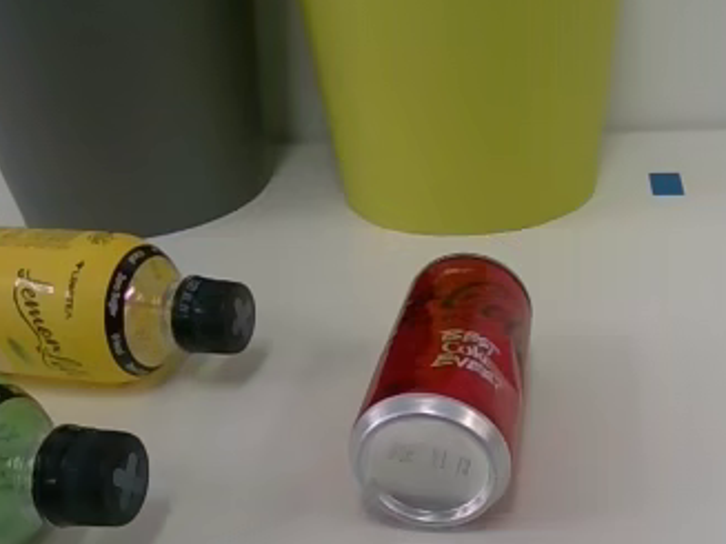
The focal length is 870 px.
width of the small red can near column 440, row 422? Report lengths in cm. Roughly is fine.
5 cm
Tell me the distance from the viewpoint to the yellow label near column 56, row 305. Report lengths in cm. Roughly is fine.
34 cm
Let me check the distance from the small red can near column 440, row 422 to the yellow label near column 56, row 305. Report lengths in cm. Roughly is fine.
17 cm
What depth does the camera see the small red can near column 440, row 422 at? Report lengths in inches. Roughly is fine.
10 in
